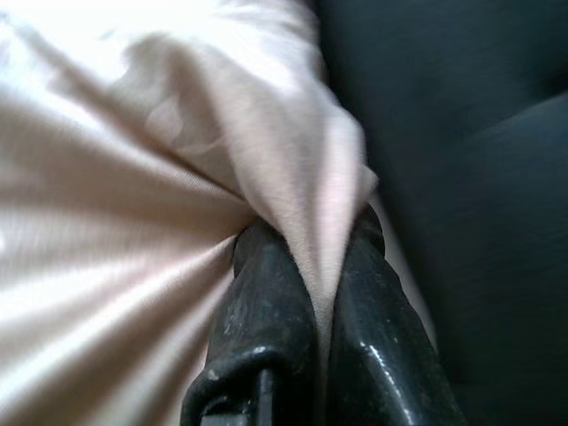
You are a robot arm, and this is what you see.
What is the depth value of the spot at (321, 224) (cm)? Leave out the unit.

6.6

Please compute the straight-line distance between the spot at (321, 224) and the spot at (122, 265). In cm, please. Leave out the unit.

5.3

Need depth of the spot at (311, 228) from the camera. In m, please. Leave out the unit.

0.065

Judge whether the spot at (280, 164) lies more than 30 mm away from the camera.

Yes

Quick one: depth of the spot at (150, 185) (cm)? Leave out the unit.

8.9

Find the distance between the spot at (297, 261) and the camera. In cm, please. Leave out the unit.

6.3

